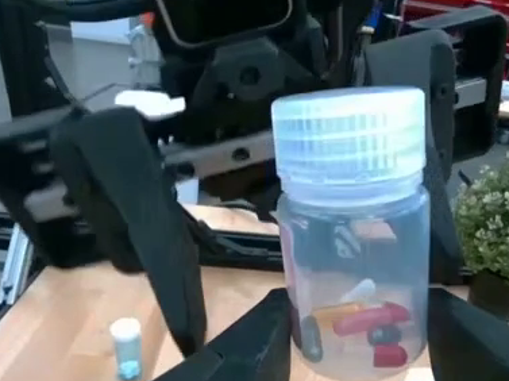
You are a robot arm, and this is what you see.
Operator: Between the white cap seen at x=124, y=328 and the ribbed translucent cap seen at x=349, y=133, what's the distance? No need to be exact. Write numbers in words.
Robot: four hundred two millimetres
Operator: When you look at this picture and think about how far things are from the camera, which would you say is nearer, the white cap seen at x=124, y=328 or the ribbed translucent cap seen at x=349, y=133?
Robot: the ribbed translucent cap
Operator: Longest side of the ribbed translucent cap seen at x=349, y=133 — how long? No need to be exact. Write numbers in words.
Robot: twenty-eight millimetres
Operator: Is the ribbed translucent cap seen at x=349, y=133 more than 29 millimetres in width?
Robot: no
